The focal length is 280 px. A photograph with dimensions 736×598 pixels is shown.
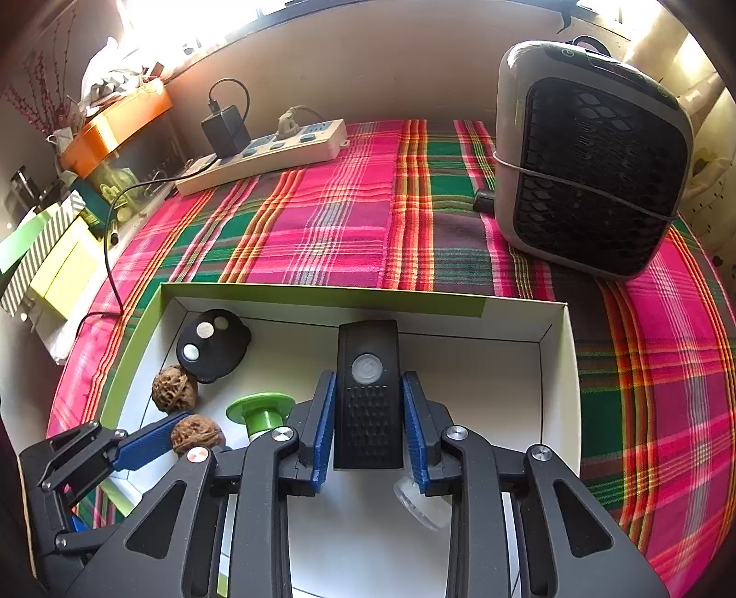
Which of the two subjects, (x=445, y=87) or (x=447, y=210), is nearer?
(x=447, y=210)

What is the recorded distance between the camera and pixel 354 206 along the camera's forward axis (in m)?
0.217

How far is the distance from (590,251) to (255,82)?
0.505m

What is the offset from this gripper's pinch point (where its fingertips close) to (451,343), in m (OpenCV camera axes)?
(0.041, -0.019, 0.005)

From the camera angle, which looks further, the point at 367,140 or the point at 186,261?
the point at 367,140

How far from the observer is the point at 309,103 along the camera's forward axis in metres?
0.357

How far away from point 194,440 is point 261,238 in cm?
16.4

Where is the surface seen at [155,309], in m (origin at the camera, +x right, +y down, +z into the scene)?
(-0.145, 0.001, 0.156)

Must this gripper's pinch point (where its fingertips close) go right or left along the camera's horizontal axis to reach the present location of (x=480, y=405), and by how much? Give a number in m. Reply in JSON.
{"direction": "right", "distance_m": 0.051}

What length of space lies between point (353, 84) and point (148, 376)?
0.436 meters

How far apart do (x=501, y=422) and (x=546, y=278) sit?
0.093 meters

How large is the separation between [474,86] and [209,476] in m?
0.461

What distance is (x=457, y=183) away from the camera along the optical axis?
0.708ft

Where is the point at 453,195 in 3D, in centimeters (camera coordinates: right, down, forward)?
(7.0, -9.1, 20.7)

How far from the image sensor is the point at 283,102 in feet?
1.182

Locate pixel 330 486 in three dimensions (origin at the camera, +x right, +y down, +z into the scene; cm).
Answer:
(-1.6, 8.0, 10.8)

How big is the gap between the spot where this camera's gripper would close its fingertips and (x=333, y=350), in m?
0.028

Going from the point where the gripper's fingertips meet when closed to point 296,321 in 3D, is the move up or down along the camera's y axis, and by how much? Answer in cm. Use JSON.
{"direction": "up", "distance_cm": 2.9}

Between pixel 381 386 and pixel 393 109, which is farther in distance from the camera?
pixel 393 109

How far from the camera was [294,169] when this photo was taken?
285 millimetres

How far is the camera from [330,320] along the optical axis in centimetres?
14.6

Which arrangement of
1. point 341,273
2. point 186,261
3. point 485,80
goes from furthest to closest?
point 485,80
point 186,261
point 341,273

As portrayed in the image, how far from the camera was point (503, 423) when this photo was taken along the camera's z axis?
0.109m

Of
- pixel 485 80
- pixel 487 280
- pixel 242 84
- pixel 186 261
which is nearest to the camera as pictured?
pixel 487 280

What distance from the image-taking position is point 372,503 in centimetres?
10.2

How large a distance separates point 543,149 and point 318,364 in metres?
0.156

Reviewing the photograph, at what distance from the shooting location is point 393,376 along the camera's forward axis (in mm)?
110
